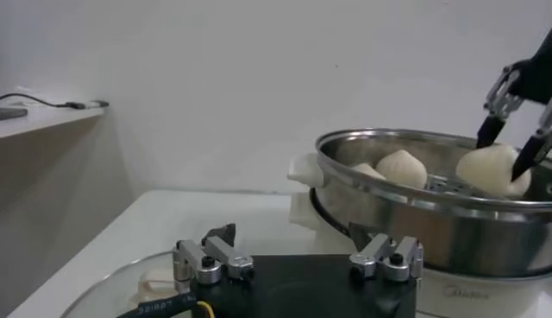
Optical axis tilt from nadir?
roughly 72 deg
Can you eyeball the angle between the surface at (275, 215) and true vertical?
roughly 90 deg
